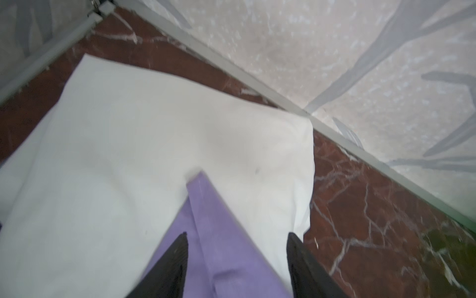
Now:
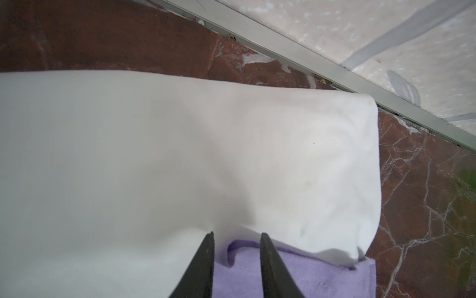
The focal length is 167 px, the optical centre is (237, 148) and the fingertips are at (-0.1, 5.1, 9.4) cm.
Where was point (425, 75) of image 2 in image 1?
[355, 123]
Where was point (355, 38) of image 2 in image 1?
[307, 94]
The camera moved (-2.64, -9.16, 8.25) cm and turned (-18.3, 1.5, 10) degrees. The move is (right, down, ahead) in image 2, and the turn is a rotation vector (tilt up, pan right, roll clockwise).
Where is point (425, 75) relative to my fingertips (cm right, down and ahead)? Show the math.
Match in image 1: (355, 123)
Lens distortion: small
With the camera's turn undone = (355, 123) rotated by (18.3, -1.5, -10) degrees = (352, 42)
Parallax in x = 352 - 425 = -73 px
Pixels from centre = 352 - 237 = 115 px
Depth = (focal length · move right - pixels from centre · move ahead) / parallax = (167 · (-2.64) - 115 · 8.25) / (-73) = (-440.88 - 948.75) / (-73) = -1389.63 / (-73) = 19.0 cm
Right of the camera ≈ 21.5 cm
Down from the camera ≈ -7.7 cm
Offset = (right, down, depth) - fingertips = (21.5, -7.7, 19.0) - (-0.1, 5.1, 9.4) = (21.6, -12.8, 9.6) cm
If I closed now, would that point be between the fingertips? no
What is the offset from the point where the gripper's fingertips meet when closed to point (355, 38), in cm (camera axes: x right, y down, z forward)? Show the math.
Match in image 1: (307, 94)
Lens distortion: small
With the camera's turn undone = (307, 94) rotated by (18.3, -1.5, -10) degrees = (297, 13)
Parallax in x = 297 - 355 = -58 px
Pixels from centre = 297 - 237 = 60 px
Depth = (focal length · move right - pixels from centre · move ahead) / parallax = (167 · (-2.64) - 60 · 8.25) / (-58) = (-440.88 - 495) / (-58) = -935.88 / (-58) = 16.1 cm
Right of the camera ≈ 11.5 cm
Down from the camera ≈ -9.8 cm
Offset = (right, down, depth) - fingertips = (11.5, -9.8, 16.1) - (-0.1, 5.1, 9.4) = (11.6, -14.9, 6.7) cm
If I closed now, would that point be between the fingertips? no
